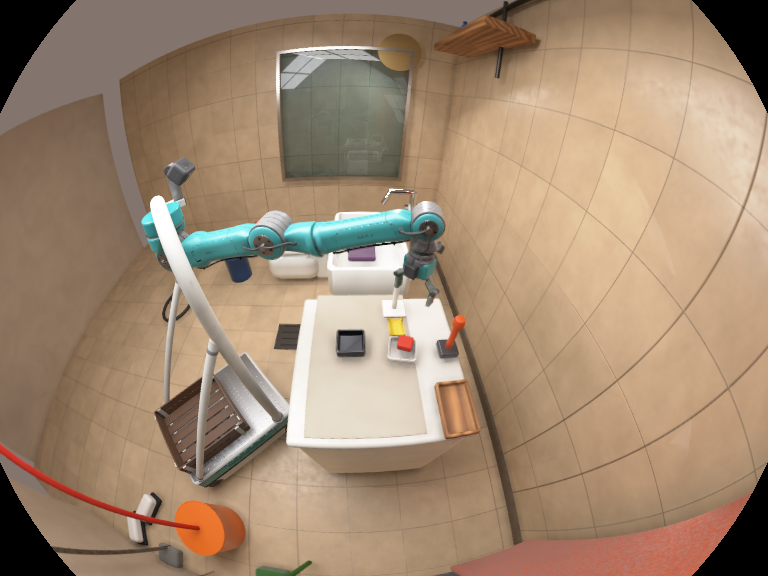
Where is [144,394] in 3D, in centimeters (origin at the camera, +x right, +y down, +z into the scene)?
(-198.9, 88.4, 130.3)

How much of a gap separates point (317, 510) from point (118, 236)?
4124 mm

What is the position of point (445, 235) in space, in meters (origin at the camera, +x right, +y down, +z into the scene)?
(0.628, -0.536, 2.505)

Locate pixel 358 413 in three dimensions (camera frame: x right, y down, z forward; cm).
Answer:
(-8.0, 39.4, 73.0)

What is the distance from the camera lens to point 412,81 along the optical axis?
6.116 ft

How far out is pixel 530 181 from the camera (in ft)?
3.655

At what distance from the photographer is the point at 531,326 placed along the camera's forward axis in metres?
1.172

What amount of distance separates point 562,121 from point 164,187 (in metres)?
3.880

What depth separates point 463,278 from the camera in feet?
6.845

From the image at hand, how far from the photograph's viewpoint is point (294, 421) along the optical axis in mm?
689

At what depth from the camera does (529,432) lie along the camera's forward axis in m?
1.066

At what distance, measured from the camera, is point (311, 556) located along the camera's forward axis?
2.622ft

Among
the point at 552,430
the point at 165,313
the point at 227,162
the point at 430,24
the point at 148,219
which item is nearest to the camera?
the point at 148,219

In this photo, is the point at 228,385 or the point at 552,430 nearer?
the point at 552,430

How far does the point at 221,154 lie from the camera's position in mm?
2114

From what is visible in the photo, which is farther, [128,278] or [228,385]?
[128,278]

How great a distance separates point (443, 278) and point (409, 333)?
1656 millimetres

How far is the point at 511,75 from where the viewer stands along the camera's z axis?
103.4cm

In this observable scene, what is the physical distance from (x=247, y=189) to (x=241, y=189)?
7.8 cm

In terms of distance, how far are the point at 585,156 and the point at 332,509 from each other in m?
2.158

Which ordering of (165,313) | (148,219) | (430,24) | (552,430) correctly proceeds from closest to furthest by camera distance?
(148,219)
(552,430)
(430,24)
(165,313)

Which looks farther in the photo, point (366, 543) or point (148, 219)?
point (366, 543)

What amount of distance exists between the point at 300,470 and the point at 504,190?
2.134 meters
